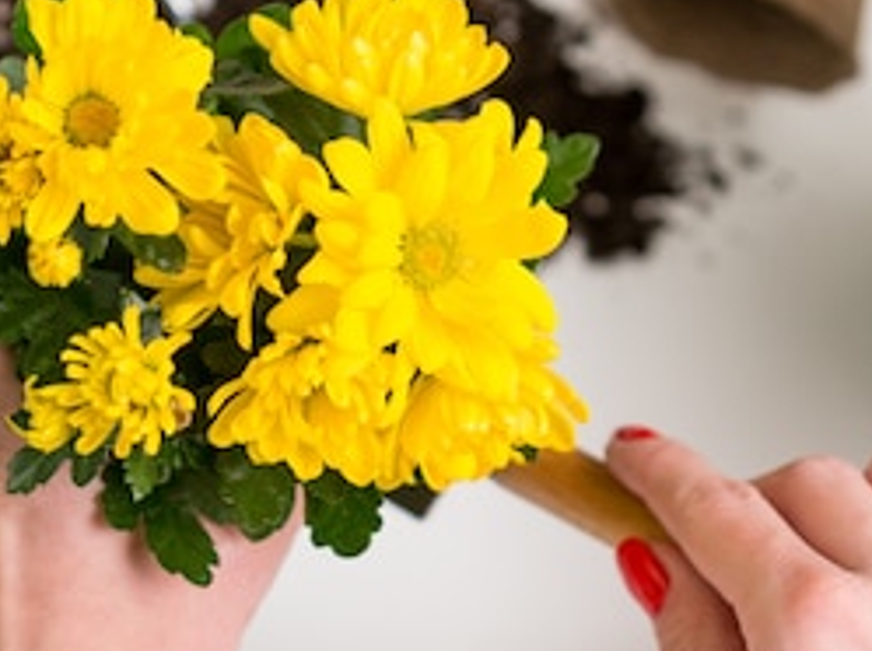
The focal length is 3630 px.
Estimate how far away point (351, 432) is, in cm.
83.8
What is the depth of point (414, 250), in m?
0.821
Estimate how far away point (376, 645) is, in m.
1.134
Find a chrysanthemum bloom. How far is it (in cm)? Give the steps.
Pixel: (432, 250)
Opposite edges: (348, 369), (502, 103)
Size in pixels = sqrt((502 - 348)^2 + (369 - 103)^2) = 307 px
Actual size: about 6.9 cm
Depth = focal length * actual size / size in pixels = 3630 * 6.9 / 307 = 81.6 cm
